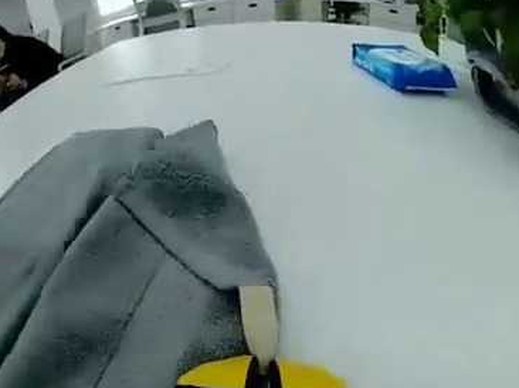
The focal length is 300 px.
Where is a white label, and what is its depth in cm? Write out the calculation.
Position in the image: (258, 317)
Edge pixels: (244, 330), (278, 325)
Apparent size = √((278 − 244)² + (330 − 325)²) = 34 px
Physical size ≈ 1.4 cm
Distance from the camera = focal length × physical size ÷ apparent size = 300 × 1.4 ÷ 34 = 12.4 cm
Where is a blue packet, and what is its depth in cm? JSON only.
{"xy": [402, 68], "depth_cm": 34.0}
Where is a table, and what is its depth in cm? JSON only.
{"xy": [472, 266], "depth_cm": 15.4}
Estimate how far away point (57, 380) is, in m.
0.106
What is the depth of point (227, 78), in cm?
42.6
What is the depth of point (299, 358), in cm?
13.2
